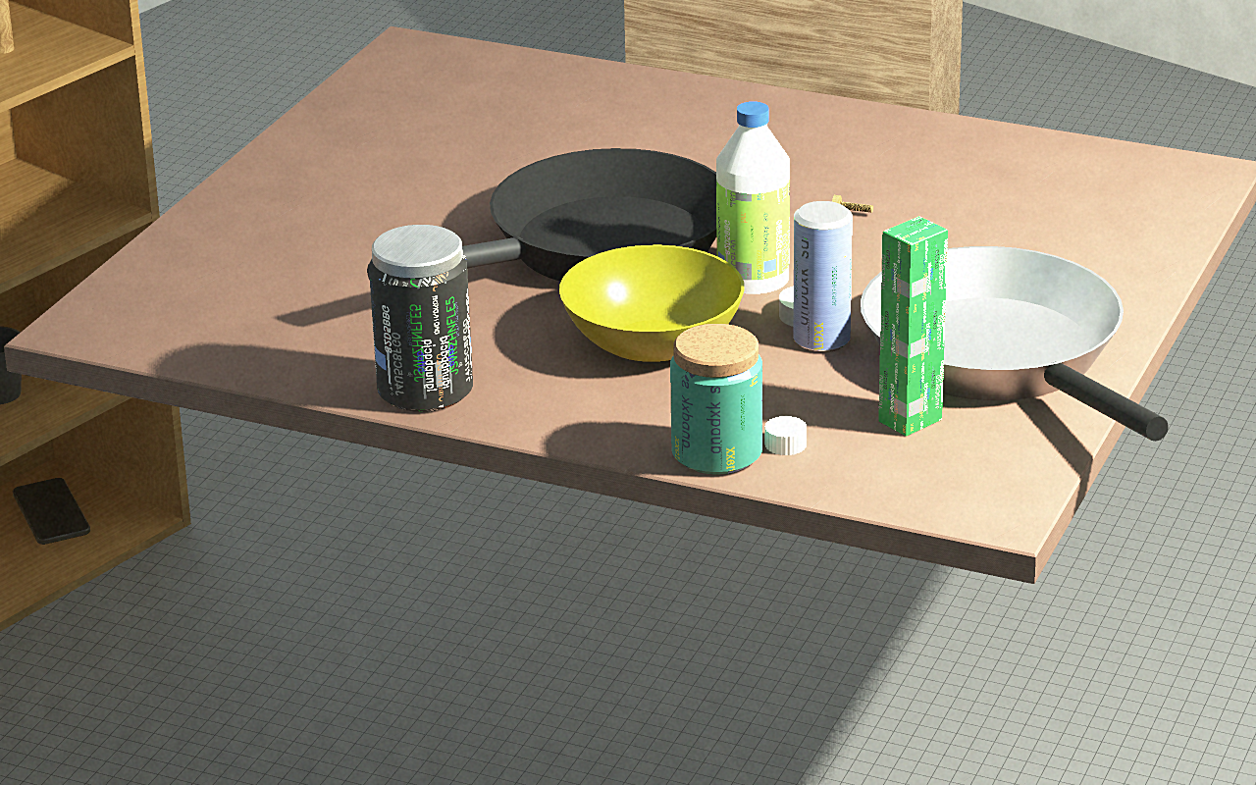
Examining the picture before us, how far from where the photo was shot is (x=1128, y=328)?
10.003ft

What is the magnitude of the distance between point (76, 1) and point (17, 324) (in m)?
0.498

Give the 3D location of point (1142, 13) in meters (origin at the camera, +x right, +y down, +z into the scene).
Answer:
(0.856, -0.631, 5.437)

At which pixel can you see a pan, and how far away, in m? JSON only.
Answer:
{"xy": [598, 208], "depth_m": 3.279}

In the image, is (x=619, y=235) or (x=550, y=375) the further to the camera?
(x=619, y=235)

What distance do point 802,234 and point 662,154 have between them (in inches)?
14.28

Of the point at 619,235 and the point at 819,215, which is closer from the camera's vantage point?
the point at 819,215

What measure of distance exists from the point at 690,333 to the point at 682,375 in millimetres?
46

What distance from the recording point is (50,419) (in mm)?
4013

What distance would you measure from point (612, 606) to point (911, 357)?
126.7cm

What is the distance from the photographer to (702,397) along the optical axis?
2793mm

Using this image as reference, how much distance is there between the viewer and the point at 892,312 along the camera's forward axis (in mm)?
2840

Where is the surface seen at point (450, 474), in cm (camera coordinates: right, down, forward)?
(-23.5, 10.9, 433.4)

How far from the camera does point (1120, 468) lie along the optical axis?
431.2 cm

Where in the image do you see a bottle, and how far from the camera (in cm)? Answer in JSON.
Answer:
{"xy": [754, 202], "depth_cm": 307.4}

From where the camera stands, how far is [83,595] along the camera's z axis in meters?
4.098

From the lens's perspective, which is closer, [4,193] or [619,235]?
[619,235]

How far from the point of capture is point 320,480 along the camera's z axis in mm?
4328

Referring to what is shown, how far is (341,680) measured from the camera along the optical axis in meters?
3.923
